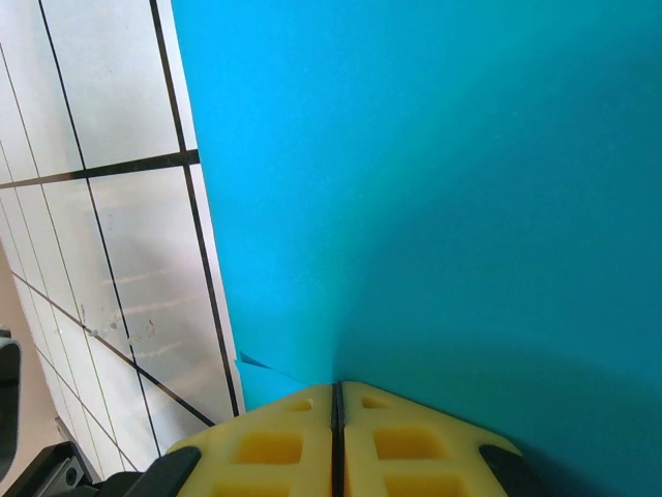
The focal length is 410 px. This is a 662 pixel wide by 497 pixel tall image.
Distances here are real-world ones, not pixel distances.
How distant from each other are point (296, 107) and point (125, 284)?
5.76 inches

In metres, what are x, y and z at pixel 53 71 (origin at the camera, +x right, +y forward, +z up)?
(-0.125, 0.183, 0.082)

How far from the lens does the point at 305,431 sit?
6.9cm

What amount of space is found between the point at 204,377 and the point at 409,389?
0.097 meters

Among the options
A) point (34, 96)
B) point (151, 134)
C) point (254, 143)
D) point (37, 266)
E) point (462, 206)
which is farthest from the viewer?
point (37, 266)

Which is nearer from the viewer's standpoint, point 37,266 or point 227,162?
point 227,162

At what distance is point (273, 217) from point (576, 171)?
63mm

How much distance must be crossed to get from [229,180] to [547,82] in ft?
0.248

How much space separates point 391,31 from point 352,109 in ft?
0.046

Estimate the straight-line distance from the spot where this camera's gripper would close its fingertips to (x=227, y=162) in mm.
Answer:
64

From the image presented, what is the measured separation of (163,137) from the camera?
124 millimetres

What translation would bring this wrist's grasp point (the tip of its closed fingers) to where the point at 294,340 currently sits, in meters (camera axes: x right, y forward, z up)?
(-0.011, 0.009, 0.013)

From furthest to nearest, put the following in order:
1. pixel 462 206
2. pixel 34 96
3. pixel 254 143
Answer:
1. pixel 34 96
2. pixel 254 143
3. pixel 462 206

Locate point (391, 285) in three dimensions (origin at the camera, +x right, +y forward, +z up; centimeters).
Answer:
(1.1, 7.6, -0.6)

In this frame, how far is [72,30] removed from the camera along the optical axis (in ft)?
0.505

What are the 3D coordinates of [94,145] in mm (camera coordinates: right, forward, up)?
(-99, 170, 45)

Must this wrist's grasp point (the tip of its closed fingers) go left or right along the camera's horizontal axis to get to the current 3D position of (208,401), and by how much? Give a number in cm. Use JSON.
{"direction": "left", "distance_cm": 4.8}

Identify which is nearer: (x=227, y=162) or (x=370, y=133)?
(x=370, y=133)

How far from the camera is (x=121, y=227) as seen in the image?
173mm

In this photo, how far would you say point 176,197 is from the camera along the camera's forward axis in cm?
12.9

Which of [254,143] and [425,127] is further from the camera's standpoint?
[254,143]

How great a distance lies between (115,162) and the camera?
0.518 ft

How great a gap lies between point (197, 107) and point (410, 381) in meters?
0.084

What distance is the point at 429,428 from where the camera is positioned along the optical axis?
0.069 metres

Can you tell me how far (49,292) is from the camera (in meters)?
0.346

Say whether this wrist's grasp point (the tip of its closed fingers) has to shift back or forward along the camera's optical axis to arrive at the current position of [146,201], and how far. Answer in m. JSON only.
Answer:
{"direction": "forward", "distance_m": 0.054}

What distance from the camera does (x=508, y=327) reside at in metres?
0.062
